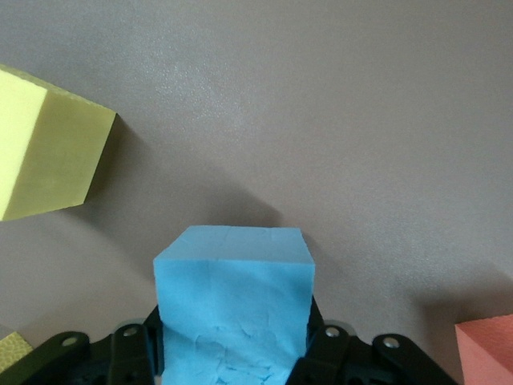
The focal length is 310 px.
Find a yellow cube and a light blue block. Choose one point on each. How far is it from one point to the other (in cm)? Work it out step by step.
Yellow cube: pixel (54, 131), depth ≈ 14.3 cm
Light blue block: pixel (236, 285), depth ≈ 11.6 cm
Difference in the image plane ≈ 10.7 cm
Depth difference = 14.3 − 11.6 = 2.7 cm
Straight-line distance = √(difference in the image plane² + depth difference²) = √(10.7² + 2.7²) = 11.0 cm
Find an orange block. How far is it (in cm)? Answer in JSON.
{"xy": [485, 340], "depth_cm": 17.6}
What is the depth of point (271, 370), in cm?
12.2
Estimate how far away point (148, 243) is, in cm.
19.6
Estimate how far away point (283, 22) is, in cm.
17.9
